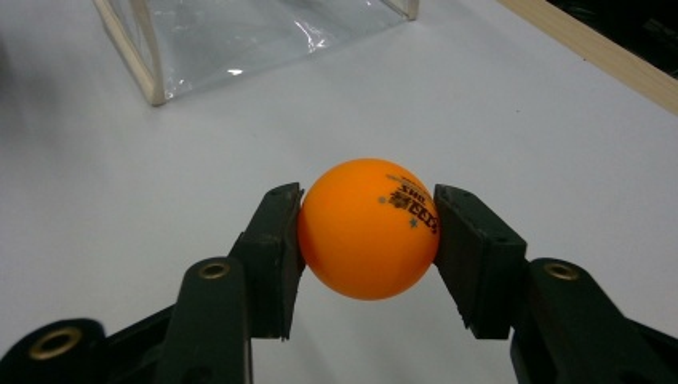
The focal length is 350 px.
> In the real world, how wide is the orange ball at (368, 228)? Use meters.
About 0.036m.
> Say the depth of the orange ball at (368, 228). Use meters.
About 0.083m.
